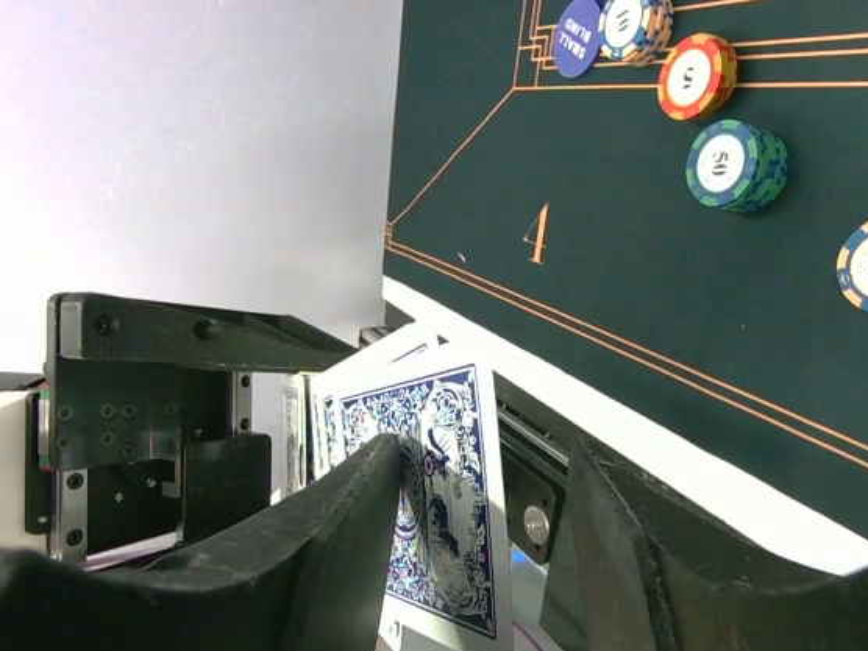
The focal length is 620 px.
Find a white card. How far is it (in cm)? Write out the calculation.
Position in the image: (431, 398)
Edge pixels: (411, 360), (439, 641)
Apparent size = sqrt((439 - 411)**2 + (641 - 360)**2) = 282 px
Real size ~ 6.7 cm
Depth = focal length * real size / apparent size = 620 * 6.7 / 282 = 14.7 cm
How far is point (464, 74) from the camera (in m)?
0.52
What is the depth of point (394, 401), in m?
0.15
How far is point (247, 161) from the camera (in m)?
0.61
